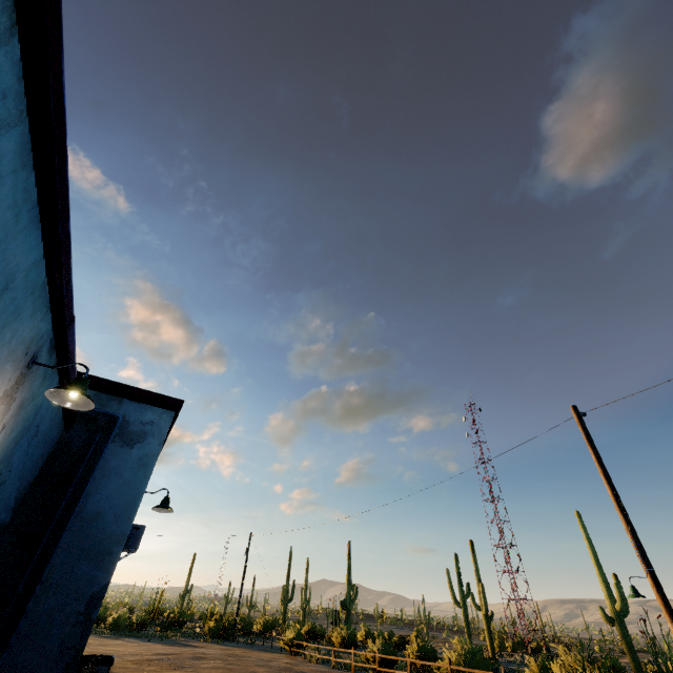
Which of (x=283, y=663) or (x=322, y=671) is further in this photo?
(x=283, y=663)

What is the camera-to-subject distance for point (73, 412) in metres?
5.64

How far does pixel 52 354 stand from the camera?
405 cm

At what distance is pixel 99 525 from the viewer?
213 inches

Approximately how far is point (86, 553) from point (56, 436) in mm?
1900

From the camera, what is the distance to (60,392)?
3609 millimetres

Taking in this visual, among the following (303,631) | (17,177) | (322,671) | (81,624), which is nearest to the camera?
(17,177)

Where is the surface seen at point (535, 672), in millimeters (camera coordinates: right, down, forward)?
(11779, 19860, 19891)

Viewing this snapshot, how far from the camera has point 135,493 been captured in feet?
19.3

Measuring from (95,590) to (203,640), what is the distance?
34.6 m

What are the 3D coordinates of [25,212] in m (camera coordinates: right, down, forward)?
(-2.32, -0.92, 2.51)

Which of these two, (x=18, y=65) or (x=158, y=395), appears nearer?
(x=18, y=65)

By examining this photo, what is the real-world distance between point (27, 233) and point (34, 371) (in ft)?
6.19

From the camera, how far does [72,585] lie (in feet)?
16.1

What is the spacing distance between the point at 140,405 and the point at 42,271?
14.1ft

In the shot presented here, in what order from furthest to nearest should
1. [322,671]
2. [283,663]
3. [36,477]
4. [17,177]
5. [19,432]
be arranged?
[283,663] > [322,671] > [36,477] > [19,432] > [17,177]

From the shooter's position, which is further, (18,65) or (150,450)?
(150,450)

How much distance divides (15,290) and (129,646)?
29.3 m

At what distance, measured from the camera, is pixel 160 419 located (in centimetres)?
675

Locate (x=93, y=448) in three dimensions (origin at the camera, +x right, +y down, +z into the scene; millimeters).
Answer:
(-4216, 1940, 5828)

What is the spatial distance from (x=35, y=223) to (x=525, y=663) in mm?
51459

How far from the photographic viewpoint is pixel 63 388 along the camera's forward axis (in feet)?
11.3

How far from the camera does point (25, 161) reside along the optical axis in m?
2.30
